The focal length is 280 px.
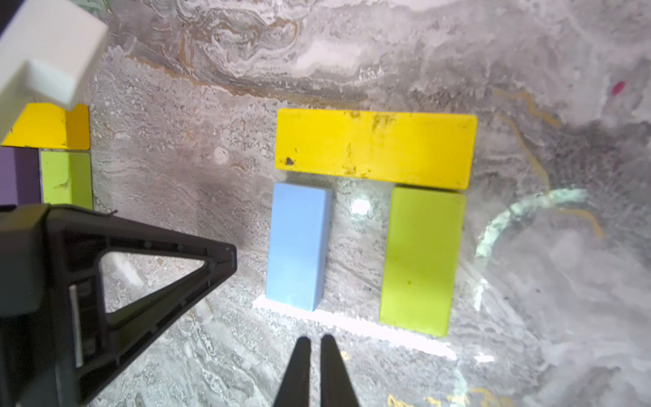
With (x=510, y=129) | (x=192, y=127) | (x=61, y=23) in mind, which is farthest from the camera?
(x=192, y=127)

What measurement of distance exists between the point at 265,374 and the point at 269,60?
0.17 metres

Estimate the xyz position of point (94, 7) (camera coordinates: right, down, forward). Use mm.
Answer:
(-159, -125, 178)

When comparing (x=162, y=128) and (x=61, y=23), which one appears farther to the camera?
(x=162, y=128)

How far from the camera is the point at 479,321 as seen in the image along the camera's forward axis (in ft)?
0.45

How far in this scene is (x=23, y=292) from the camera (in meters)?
0.07

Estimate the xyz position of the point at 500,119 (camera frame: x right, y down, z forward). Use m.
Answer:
(0.076, -0.034, 0.123)

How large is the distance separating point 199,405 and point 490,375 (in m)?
0.18

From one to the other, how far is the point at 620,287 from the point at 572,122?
66 mm

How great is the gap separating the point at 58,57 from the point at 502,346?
0.21 metres

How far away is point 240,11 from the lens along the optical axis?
0.491 feet

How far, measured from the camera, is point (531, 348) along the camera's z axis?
0.13 metres

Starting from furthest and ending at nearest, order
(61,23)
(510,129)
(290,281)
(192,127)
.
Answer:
(192,127) → (290,281) → (510,129) → (61,23)

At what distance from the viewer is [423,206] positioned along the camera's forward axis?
12.2cm

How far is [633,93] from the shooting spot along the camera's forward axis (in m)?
0.11

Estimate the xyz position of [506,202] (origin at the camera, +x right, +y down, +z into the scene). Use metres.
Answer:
(0.080, -0.001, 0.127)

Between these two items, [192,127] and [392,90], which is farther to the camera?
[192,127]

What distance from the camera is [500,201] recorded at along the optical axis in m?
0.13

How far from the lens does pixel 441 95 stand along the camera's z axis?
0.13 m

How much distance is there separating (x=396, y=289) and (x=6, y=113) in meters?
0.16

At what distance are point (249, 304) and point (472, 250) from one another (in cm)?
12.7

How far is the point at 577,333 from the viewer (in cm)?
12.6

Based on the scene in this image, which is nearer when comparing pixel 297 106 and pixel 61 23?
pixel 61 23
